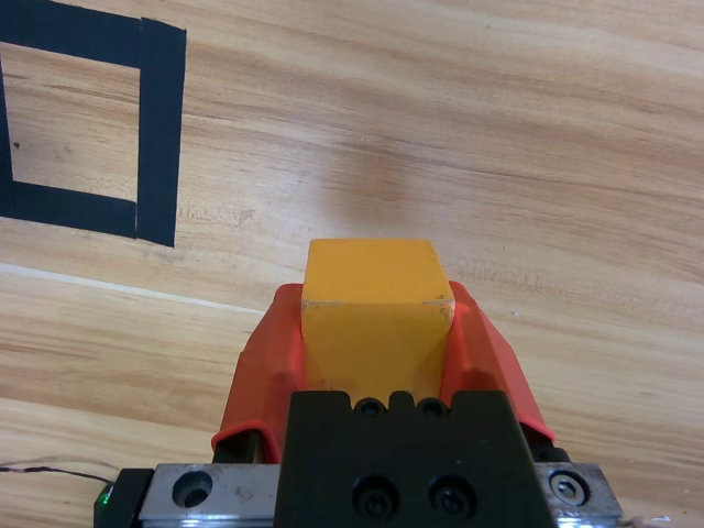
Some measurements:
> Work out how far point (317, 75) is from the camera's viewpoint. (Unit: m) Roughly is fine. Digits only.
0.19
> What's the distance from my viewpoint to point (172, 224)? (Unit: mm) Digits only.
219
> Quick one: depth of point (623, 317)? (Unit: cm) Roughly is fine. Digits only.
24
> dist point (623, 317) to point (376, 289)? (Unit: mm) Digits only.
184
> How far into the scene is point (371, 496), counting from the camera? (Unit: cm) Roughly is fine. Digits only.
7
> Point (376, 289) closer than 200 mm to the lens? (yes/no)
yes
